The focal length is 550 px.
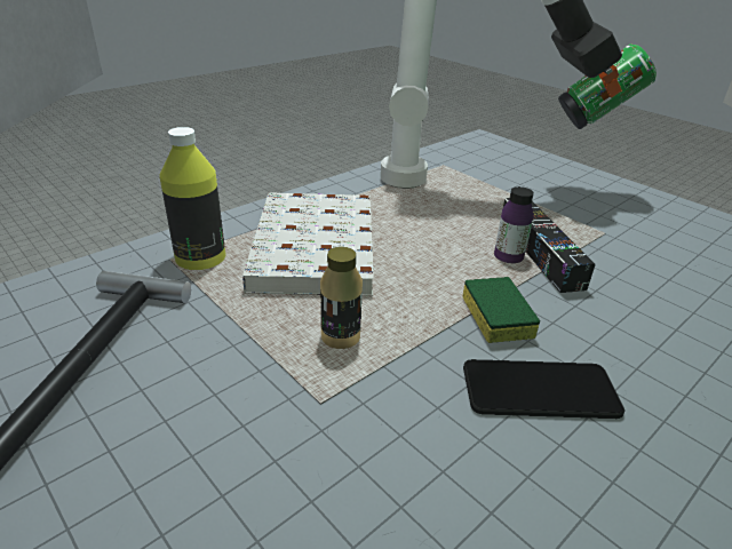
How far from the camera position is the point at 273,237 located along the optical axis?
2.486 ft

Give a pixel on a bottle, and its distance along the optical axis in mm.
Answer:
(191, 204), 679 mm

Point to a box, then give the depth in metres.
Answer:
[557, 254], 0.716 metres

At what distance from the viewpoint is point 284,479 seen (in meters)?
0.472

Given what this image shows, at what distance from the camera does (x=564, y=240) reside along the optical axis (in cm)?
74.6

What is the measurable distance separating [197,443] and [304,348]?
0.157 m

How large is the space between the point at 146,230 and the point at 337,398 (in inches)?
94.86

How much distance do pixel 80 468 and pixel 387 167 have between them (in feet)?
2.188

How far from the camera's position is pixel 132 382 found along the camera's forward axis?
1.838 ft

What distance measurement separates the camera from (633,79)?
0.839 m

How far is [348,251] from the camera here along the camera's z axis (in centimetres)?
57.4

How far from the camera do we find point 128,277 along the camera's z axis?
0.670m

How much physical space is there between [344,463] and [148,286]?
337mm

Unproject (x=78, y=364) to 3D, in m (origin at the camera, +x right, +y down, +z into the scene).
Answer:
(-0.288, 0.090, 0.550)

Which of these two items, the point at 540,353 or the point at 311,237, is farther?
the point at 311,237

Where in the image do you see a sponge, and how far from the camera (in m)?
(500, 310), 0.635 m

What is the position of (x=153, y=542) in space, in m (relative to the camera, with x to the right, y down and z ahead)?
(-0.163, 0.206, 0.422)

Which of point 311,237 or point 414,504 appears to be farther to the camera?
point 311,237

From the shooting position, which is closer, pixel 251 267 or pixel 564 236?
pixel 251 267

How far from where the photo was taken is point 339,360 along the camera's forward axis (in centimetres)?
59.5
